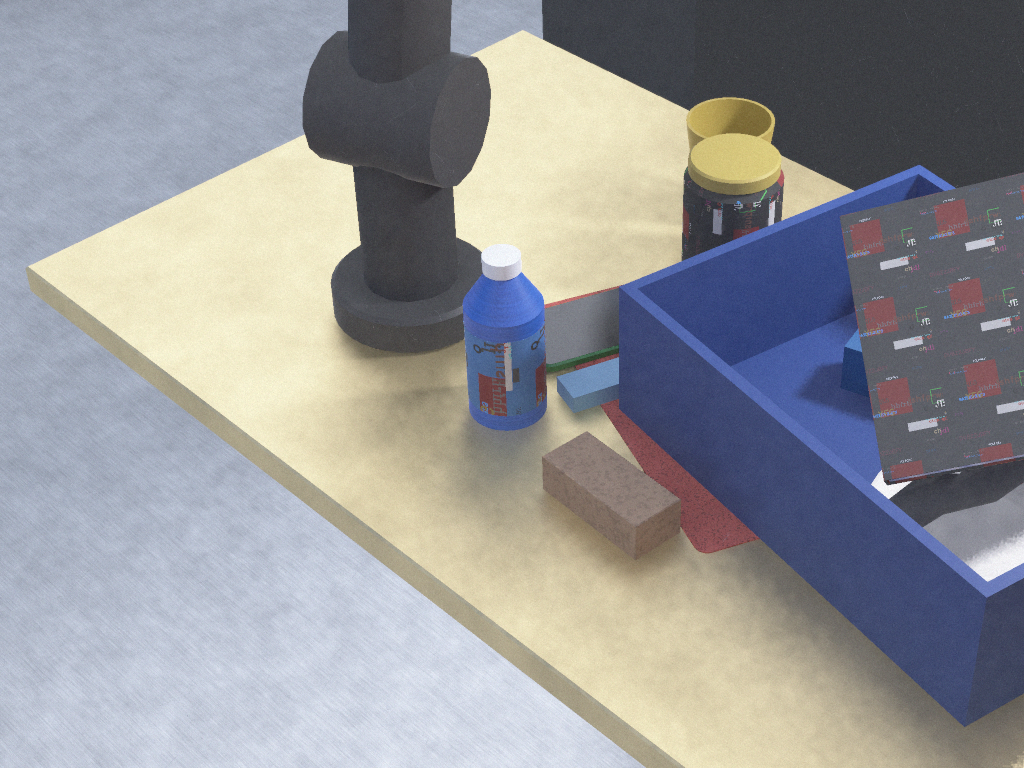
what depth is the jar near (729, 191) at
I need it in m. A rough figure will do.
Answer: approx. 1.6 meters
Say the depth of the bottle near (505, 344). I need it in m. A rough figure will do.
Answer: approx. 1.5 meters
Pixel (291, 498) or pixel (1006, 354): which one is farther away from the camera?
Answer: pixel (291, 498)
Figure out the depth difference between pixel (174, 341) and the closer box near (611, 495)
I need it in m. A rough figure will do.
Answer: approx. 0.2 meters
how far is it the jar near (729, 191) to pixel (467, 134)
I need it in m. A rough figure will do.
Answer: approx. 0.2 meters
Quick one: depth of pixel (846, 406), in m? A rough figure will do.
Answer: approx. 1.5 meters
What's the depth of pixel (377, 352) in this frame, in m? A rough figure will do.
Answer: approx. 1.6 meters
